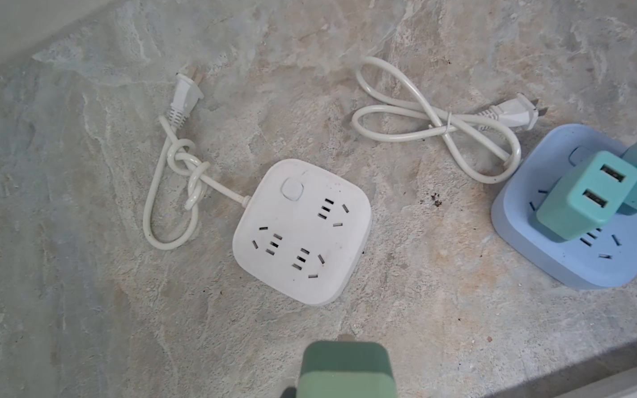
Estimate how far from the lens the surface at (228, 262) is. 10.7 in
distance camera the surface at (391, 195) 10.4 in
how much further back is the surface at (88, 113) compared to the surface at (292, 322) 4.5 in
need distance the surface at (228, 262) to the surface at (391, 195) 6.1 in
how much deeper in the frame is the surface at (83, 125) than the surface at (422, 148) 3.3 in
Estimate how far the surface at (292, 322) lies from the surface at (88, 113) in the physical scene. 12.5 in
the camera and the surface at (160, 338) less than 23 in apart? yes
